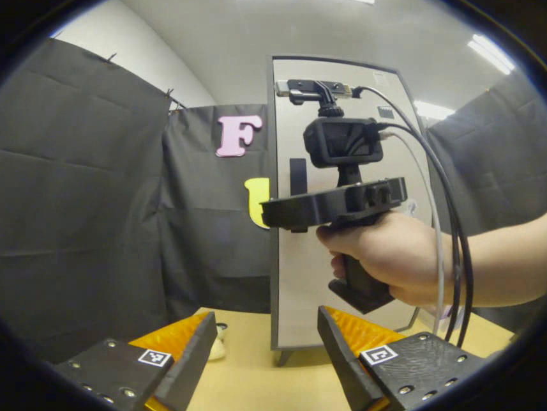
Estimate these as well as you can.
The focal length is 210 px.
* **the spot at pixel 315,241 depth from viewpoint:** 0.39 metres
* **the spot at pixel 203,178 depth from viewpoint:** 1.16 metres
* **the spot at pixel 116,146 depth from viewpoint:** 0.78 metres
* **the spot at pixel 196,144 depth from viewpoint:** 1.23 metres
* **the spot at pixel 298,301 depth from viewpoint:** 0.39 metres
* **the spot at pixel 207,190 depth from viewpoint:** 1.14 metres
